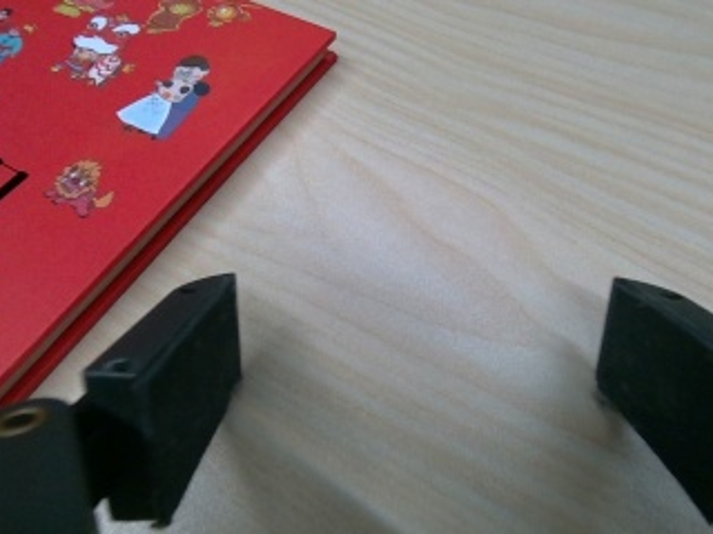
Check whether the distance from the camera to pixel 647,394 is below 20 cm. yes
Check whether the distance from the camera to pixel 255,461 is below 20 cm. yes
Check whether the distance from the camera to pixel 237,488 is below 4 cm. no
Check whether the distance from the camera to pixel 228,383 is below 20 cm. yes
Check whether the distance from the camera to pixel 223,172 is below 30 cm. yes
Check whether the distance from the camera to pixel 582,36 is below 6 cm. no
